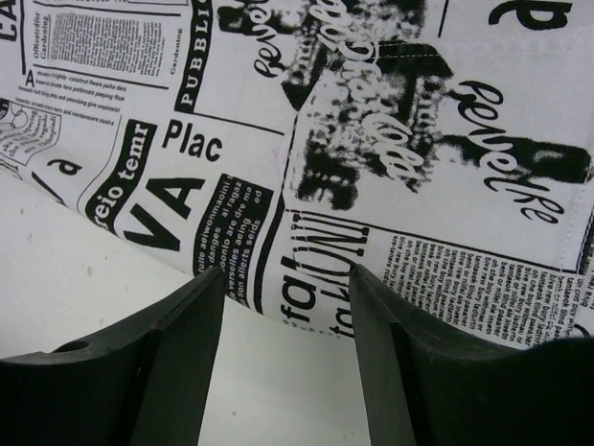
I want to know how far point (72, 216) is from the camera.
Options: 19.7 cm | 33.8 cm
33.8 cm

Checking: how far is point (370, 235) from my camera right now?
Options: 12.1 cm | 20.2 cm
20.2 cm

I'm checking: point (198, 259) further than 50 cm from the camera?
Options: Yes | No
No

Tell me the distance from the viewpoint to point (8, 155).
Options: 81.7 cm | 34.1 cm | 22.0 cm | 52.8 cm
34.1 cm

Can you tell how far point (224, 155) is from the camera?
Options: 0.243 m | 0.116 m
0.243 m

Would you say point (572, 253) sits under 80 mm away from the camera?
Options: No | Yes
No

